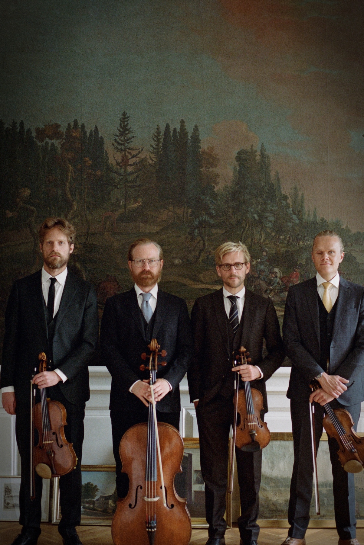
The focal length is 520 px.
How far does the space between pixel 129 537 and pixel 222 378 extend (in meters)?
0.95

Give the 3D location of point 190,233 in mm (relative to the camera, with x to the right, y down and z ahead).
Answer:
(65, -288, 3895)

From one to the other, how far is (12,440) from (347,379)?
7.86ft

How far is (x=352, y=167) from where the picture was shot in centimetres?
398

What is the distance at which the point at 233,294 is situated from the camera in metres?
3.06

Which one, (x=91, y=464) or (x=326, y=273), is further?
(x=91, y=464)

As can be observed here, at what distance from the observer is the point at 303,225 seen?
393cm

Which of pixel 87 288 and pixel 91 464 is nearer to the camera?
pixel 87 288

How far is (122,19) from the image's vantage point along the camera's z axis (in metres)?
4.01

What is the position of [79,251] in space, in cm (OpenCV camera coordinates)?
(-76, -15, 387)

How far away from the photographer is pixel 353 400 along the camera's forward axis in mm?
2952

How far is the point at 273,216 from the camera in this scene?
3924mm

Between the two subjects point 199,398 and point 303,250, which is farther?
point 303,250

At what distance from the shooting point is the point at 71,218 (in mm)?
3901

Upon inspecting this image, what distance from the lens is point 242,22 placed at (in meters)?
4.02

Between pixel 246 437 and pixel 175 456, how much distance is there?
39 cm

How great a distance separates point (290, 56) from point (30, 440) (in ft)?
10.7

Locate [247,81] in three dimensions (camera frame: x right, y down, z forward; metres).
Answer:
(0.50, -1.46, 4.00)

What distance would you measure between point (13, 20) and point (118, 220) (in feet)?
5.66

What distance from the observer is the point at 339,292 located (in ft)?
10.1

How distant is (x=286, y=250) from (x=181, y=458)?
1.86 meters
